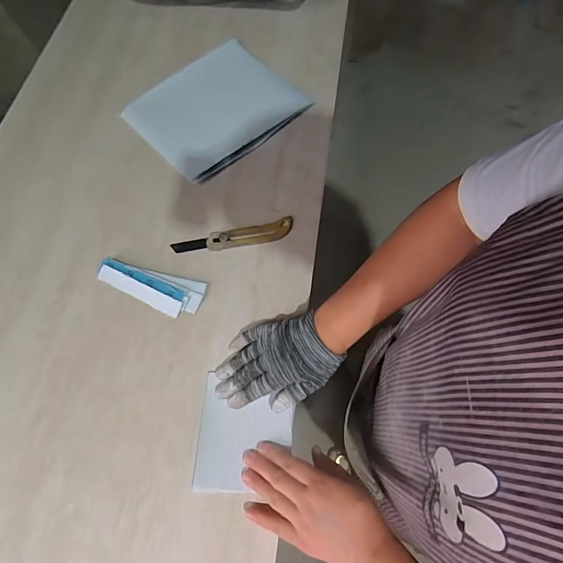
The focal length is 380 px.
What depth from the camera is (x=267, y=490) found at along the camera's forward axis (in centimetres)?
43.2

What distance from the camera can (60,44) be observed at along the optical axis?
0.670 meters

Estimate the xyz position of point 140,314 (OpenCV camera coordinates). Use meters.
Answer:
(-0.198, 0.046, 0.532)

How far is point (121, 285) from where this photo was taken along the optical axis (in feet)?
1.793

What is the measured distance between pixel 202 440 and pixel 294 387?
135mm

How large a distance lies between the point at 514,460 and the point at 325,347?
0.796ft

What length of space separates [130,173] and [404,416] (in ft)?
1.758

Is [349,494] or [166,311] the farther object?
[166,311]

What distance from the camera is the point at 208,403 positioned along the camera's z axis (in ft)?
1.623

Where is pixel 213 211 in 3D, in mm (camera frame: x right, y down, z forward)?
(-106, -109, 593)

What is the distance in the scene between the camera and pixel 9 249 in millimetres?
551

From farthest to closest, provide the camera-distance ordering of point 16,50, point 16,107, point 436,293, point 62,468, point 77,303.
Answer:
point 16,50, point 16,107, point 77,303, point 62,468, point 436,293

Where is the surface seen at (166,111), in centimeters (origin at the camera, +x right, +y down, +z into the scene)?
(-19.9, -29.5, 65.7)

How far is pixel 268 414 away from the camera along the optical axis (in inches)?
19.21

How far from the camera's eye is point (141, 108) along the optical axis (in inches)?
25.83

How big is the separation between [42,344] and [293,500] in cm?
38.6

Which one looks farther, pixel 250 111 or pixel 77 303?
pixel 250 111

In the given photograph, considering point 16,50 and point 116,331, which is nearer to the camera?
point 116,331

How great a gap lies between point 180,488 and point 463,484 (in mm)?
324

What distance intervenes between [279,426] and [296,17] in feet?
2.851

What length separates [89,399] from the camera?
1.617 ft

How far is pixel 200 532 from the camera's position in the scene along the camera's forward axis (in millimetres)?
436

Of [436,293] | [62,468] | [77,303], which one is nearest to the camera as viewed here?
[436,293]
